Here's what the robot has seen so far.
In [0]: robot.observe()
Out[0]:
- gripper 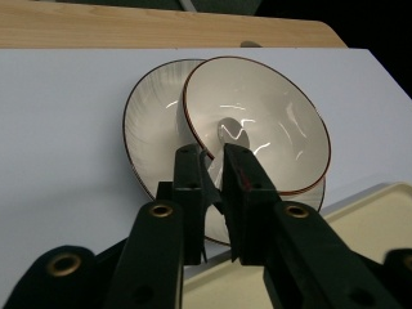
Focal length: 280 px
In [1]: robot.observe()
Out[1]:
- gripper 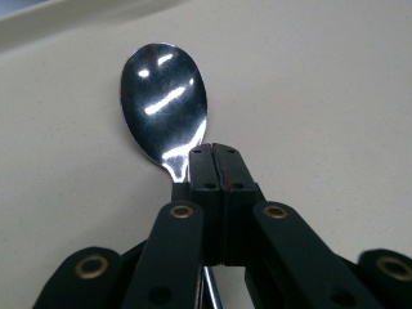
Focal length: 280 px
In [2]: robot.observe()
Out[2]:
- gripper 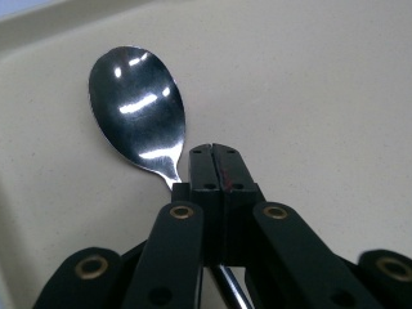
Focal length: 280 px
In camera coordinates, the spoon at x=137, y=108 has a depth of 3.8 inches.
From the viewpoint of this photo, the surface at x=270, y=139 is 5.0 inches away.
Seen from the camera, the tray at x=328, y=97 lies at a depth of 5.6 inches.
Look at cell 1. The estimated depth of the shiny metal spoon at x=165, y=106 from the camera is 3.9 inches.
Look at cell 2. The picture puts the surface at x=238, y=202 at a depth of 3.0 inches.
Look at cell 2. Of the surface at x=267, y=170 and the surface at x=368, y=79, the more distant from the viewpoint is the surface at x=368, y=79.
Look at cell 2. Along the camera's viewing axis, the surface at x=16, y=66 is 4.7 inches out.
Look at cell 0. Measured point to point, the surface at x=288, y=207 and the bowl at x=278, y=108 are 6.9 inches apart.
